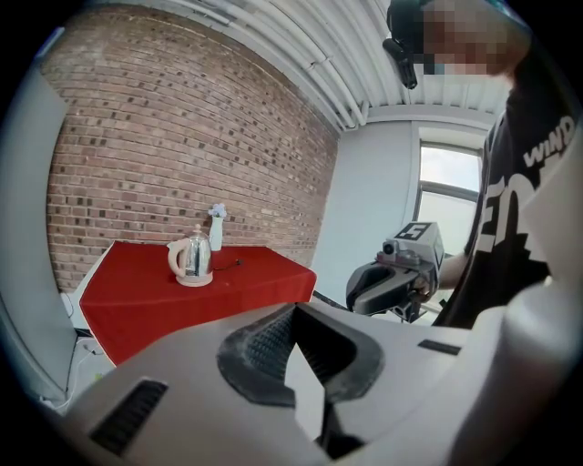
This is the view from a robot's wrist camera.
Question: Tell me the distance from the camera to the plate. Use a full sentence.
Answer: This image doesn't seem to have a plate in it.

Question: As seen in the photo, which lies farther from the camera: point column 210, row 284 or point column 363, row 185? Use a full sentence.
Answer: Between point column 210, row 284 and point column 363, row 185, the more distant from the lens is point column 363, row 185.

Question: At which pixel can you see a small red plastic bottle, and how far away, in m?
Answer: I don't see any small red plastic bottle in this image.

